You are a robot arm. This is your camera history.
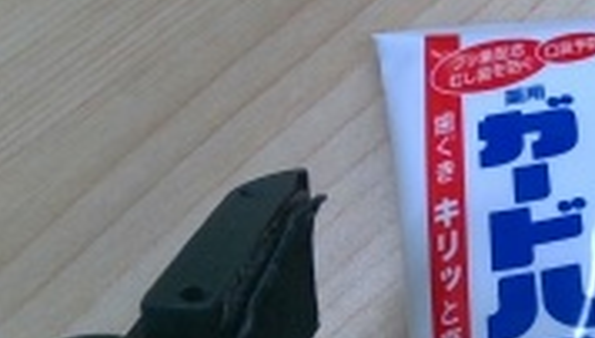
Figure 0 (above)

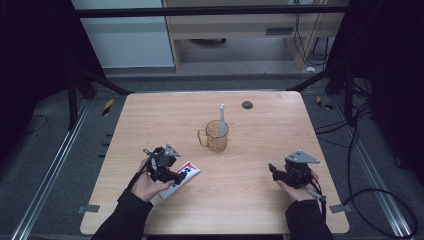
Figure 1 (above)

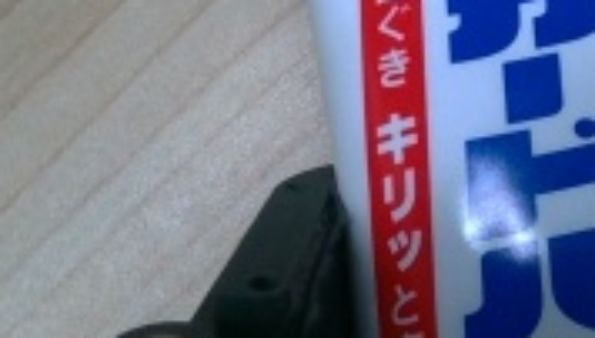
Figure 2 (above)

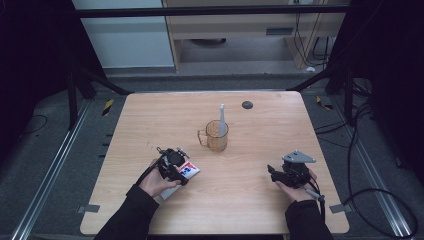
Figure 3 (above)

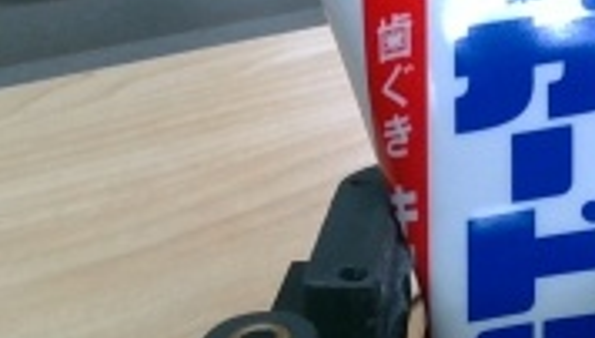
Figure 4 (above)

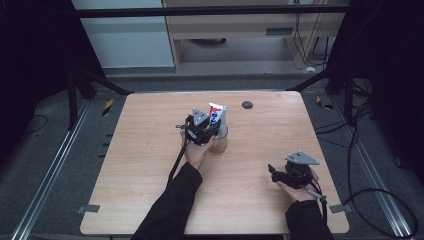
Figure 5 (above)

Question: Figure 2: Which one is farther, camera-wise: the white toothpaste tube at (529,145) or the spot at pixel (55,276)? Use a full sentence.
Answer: Between the spot at pixel (55,276) and the white toothpaste tube at (529,145), the one that lies farther from the camera is the spot at pixel (55,276).

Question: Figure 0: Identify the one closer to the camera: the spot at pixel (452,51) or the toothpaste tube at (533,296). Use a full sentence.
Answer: Comparing the spot at pixel (452,51) and the toothpaste tube at (533,296), the smaller distance from the camera belongs to the toothpaste tube at (533,296).

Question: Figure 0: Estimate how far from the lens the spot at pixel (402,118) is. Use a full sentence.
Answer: From where the picture was taken, the spot at pixel (402,118) is about 14.9 centimetres away.

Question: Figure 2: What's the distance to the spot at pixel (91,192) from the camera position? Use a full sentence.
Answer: The distance from the camera to the spot at pixel (91,192) is 11.8 centimetres.

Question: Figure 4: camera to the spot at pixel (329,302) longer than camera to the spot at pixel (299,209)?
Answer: No.

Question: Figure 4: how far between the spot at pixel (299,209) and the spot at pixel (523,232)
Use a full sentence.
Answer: The straight-line distance between the spot at pixel (299,209) and the spot at pixel (523,232) is 20.6 centimetres.

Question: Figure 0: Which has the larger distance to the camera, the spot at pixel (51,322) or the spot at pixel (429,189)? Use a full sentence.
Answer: Out of the spot at pixel (51,322) and the spot at pixel (429,189), the one further from the camera is the spot at pixel (51,322).

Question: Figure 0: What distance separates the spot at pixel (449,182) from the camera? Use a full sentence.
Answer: The distance from the camera to the spot at pixel (449,182) is 13.8 centimetres.

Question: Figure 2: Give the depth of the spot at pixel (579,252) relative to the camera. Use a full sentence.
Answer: The distance between the lens and the spot at pixel (579,252) is 7.9 centimetres.

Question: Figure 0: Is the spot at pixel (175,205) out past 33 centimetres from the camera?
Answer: No.

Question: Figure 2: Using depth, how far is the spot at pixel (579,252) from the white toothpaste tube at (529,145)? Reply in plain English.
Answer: Straight-line distance, the spot at pixel (579,252) to the white toothpaste tube at (529,145): 1.4 centimetres.

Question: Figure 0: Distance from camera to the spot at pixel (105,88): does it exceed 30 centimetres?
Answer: No.

